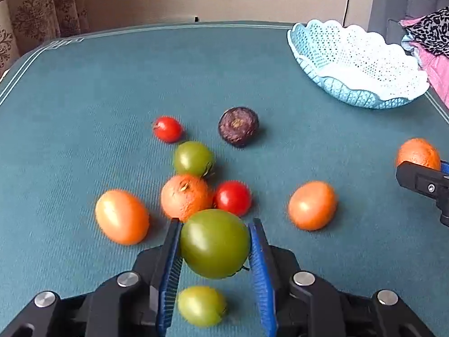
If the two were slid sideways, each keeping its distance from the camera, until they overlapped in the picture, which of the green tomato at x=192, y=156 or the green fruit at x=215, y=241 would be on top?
The green fruit.
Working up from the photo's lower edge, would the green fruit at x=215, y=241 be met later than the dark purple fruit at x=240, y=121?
No.
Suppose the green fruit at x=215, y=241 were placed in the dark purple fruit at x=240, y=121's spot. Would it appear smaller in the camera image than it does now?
Yes.
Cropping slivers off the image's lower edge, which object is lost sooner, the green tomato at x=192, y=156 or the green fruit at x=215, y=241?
The green fruit.
